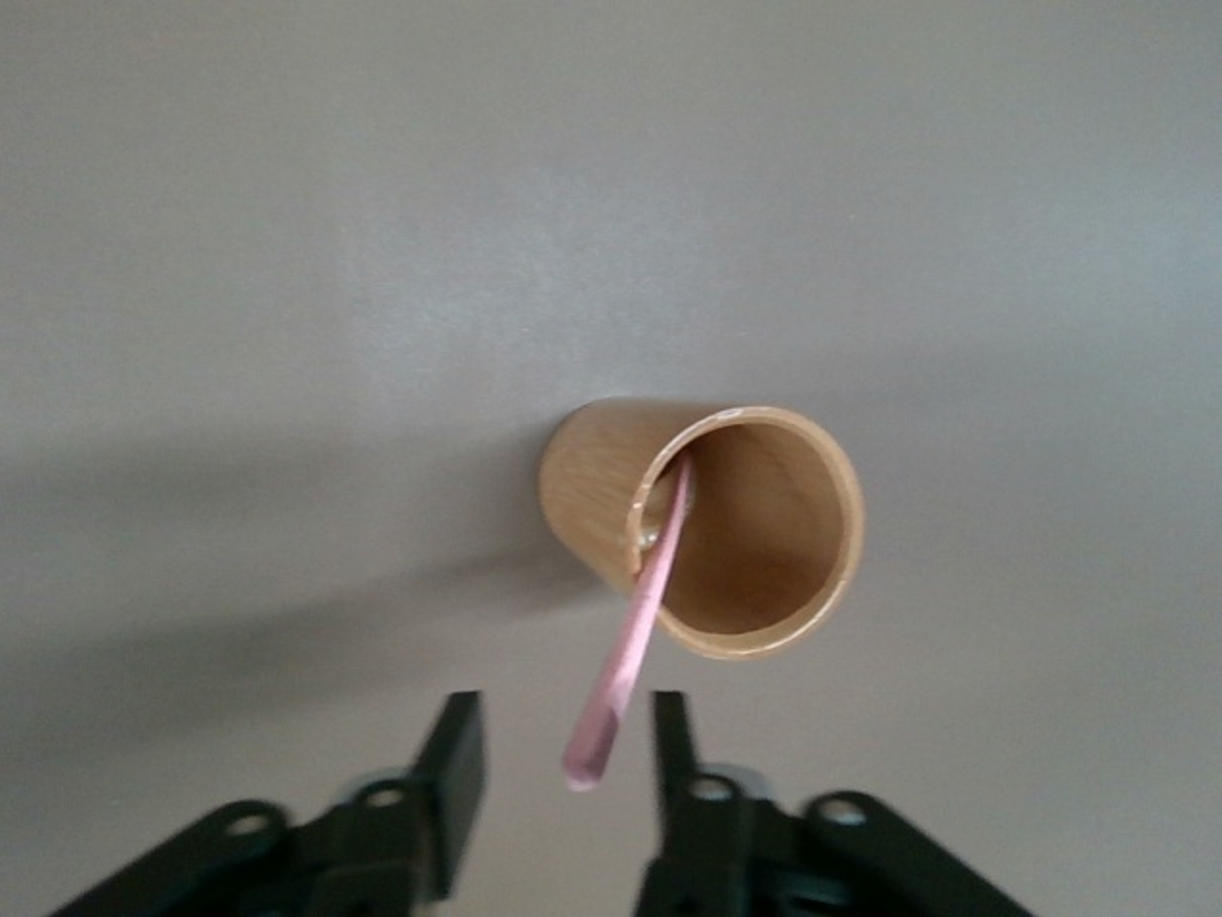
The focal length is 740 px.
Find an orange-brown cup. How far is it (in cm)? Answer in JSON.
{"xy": [770, 545], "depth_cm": 27.8}
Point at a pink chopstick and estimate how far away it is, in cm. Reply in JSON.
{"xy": [587, 753], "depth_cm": 15.6}
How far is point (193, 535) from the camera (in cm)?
28.4
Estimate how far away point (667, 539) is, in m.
0.236
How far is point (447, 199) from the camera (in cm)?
29.7
